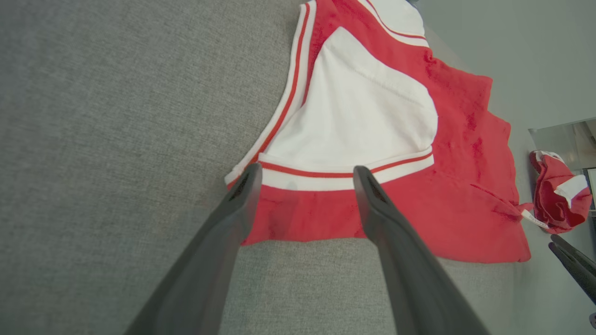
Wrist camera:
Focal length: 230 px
Q: How far is the surface at (x=218, y=154) away from the surface at (x=66, y=308)? Answer in cm. Answer in JSON.
A: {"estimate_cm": 9.8}
Q: the depth at the surface at (x=240, y=32)? Answer in cm. Answer in JSON.
A: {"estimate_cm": 14.9}
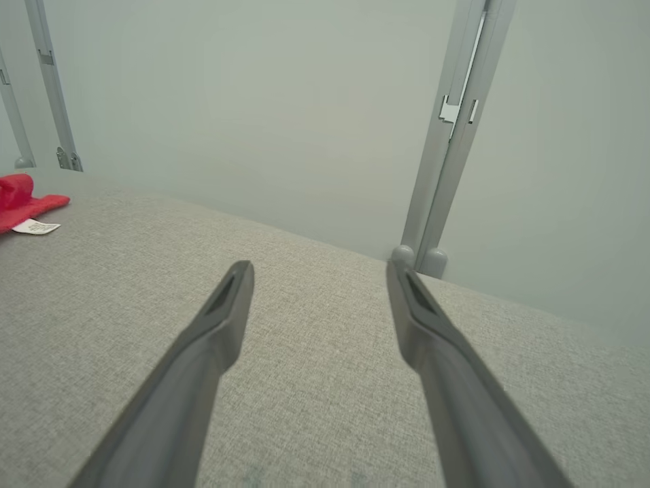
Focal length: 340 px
Q: How far is the surface at (x=347, y=443) away from the surface at (x=396, y=73)? Answer in cm. Answer in JSON.
A: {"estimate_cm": 50.5}
Q: the depth at the surface at (x=396, y=73)? Answer in cm. Answer in JSON.
A: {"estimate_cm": 50.9}
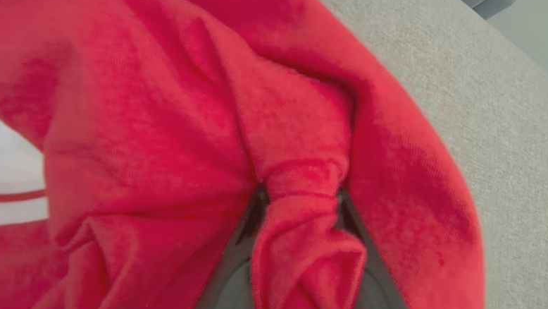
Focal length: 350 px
Q: How far is the surface at (x=503, y=139) away from the surface at (x=356, y=4)? Answer in cm. Answer in JSON.
A: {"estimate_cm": 15.2}
Q: the depth at the surface at (x=539, y=140)? Answer in cm. Answer in JSON.
A: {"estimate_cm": 28.0}
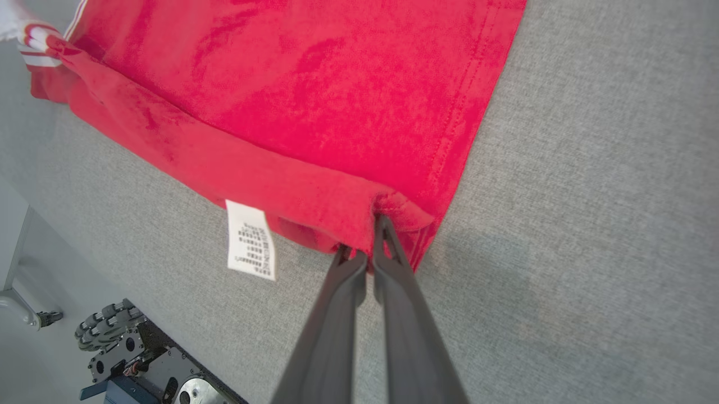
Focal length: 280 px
Q: How far is the surface at (x=245, y=376) away from the surface at (x=286, y=274)? Answer in cm. Answer in JSON.
A: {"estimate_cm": 9.1}
Q: the depth at the surface at (x=135, y=295)? Answer in cm. Answer in JSON.
A: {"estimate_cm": 23.5}
